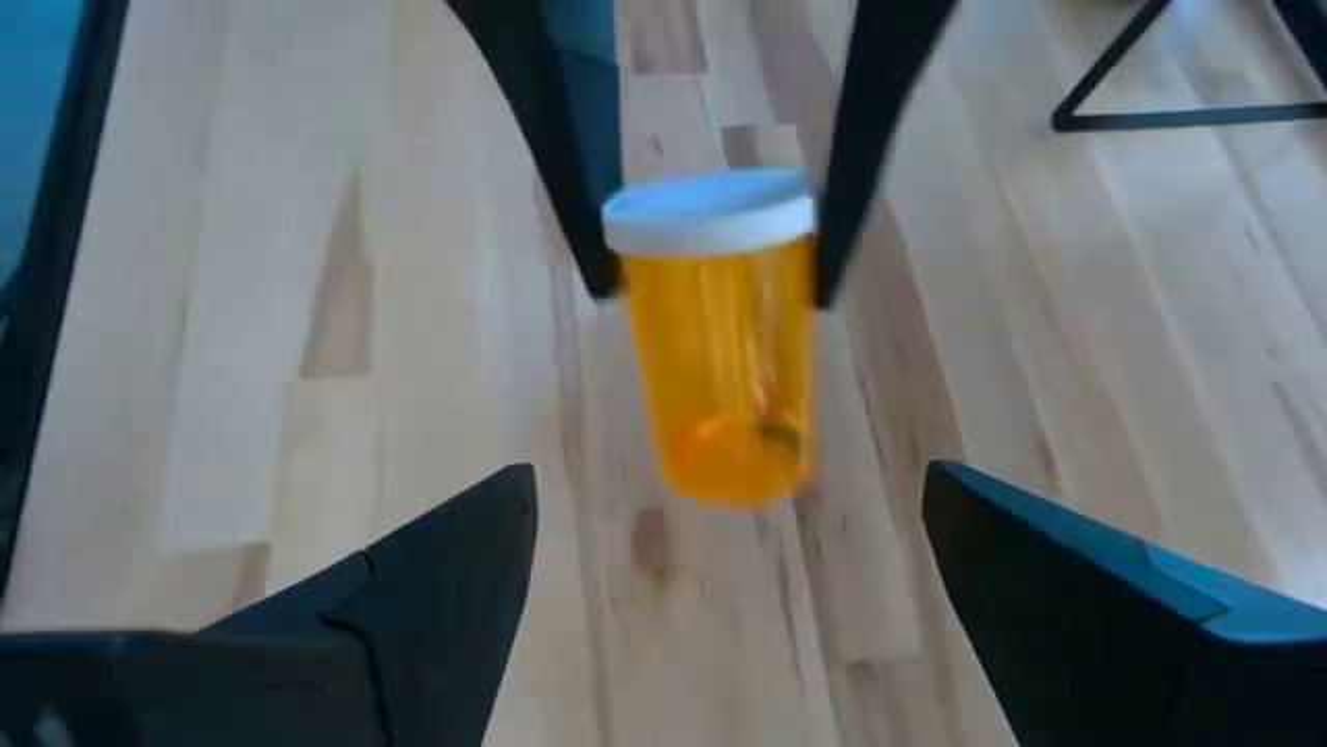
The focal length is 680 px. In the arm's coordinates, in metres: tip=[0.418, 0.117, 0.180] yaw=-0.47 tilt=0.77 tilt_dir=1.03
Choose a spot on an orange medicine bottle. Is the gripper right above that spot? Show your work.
Orange medicine bottle: at (714, 364)
Going straight down, the gripper lands at: (669, 598)
Gap right in the image ≈ -0.002 m
Gap up in the image ≈ 0.030 m
Image right, in the arm's axes = (cos(yaw), sin(yaw)) = (cos(-0.47), sin(-0.47)) = (0.892, -0.453)
Image up, in the arm's axes = (-sin(yaw), cos(yaw)) = (0.453, 0.892)
Move = gap right · image right + gap up · image up = -0.002 · (0.892, -0.453) + 0.030 · (0.453, 0.892) = (0.012, 0.028) m
Goal = tip + move = (0.418, 0.117) + (0.012, 0.028) = (0.430, 0.145) m
Distance to move = √(0.012² + 0.028²) = 0.030 m
Lined up (within 0.02 m)? 0.030 ≥ 0.02, so no
